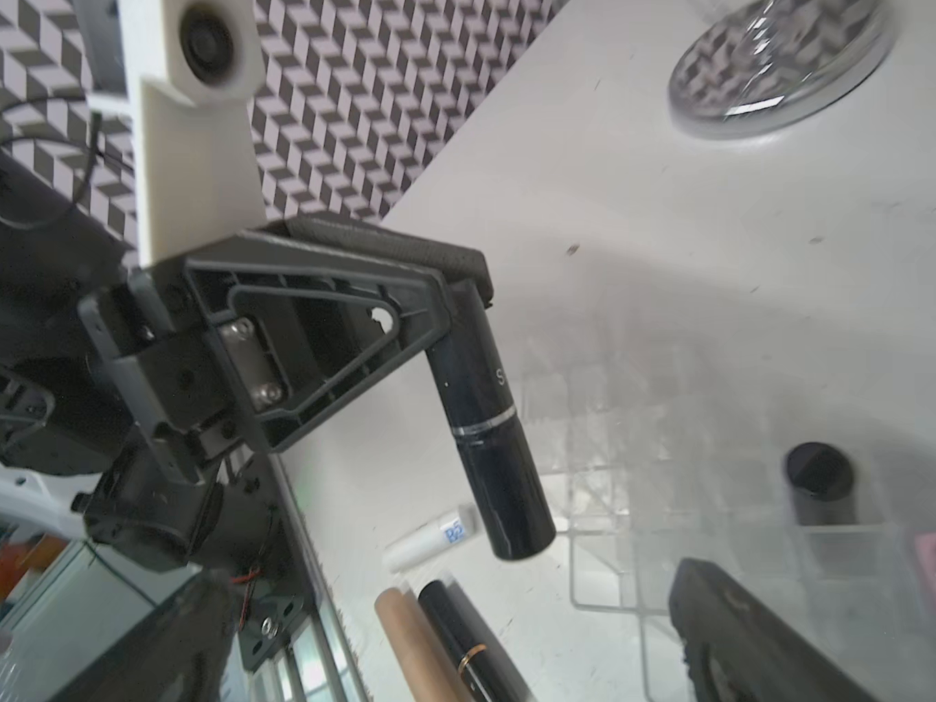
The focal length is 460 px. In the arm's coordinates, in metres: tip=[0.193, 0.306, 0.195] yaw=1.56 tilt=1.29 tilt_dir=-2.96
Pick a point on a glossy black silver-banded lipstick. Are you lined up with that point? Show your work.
Glossy black silver-banded lipstick: at (491, 433)
Where the gripper would land if lowered straight down: (662, 700)
Gap right in the image ≈ 0.008 m (measured parallel to the ground, though from here the point appears left of the landing spot)
Gap up in the image ≈ 0.036 m
Image right, in the arm's axes = (cos(yaw), sin(yaw)) = (cos(1.56), sin(1.56)) = (0.011, 1.000)
Image up, in the arm's axes = (-sin(yaw), cos(yaw)) = (-1.000, 0.011)
Move = gap right · image right + gap up · image up = 0.008 · (0.011, 1.000) + 0.036 · (-1.000, 0.011) = (-0.036, 0.008) m
Target = tip + move = (0.193, 0.306) + (-0.036, 0.008) = (0.157, 0.314) m
Length of the move = √((-0.036)² + 0.008²) = 0.037 m
Lined up (within 0.02 m)? 0.037 ≥ 0.02, so no
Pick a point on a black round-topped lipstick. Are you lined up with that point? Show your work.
Black round-topped lipstick: at (820, 481)
Where the gripper would land if lowered straight down: (662, 700)
Gap right in the image ≈ 0.085 m
Gap up in the image ≈ 0.046 m
Image right, in the arm's axes = (cos(yaw), sin(yaw)) = (cos(1.56), sin(1.56)) = (0.011, 1.000)
Image up, in the arm's axes = (-sin(yaw), cos(yaw)) = (-1.000, 0.011)
Move = gap right · image right + gap up · image up = 0.085 · (0.011, 1.000) + 0.046 · (-1.000, 0.011) = (-0.045, 0.086) m
Target = tip + move = (0.193, 0.306) + (-0.045, 0.086) = (0.148, 0.392) m
Length of the move = √((-0.045)² + 0.086²) = 0.097 m
Lined up (within 0.02 m)? 0.097 ≥ 0.02, so no
